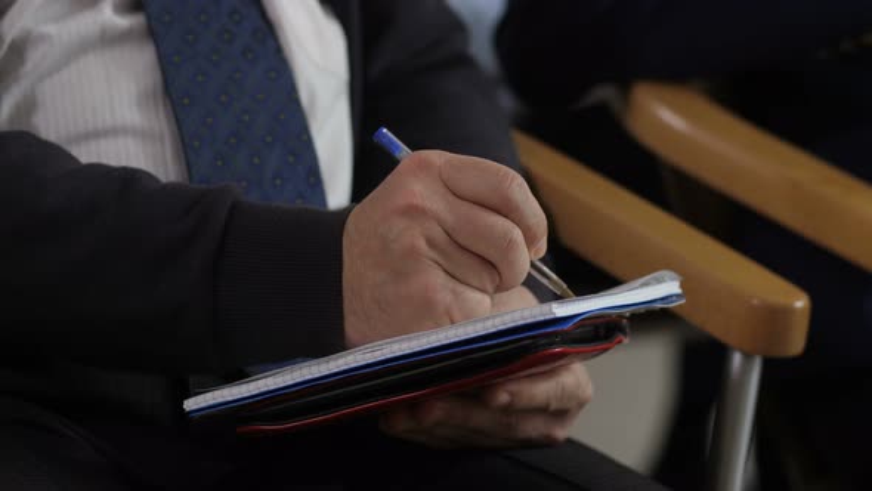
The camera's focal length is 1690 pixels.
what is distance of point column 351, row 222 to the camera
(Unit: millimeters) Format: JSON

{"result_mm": 826}

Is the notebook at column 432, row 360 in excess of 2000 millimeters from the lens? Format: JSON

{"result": false}

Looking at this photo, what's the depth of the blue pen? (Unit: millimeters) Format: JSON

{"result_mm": 853}

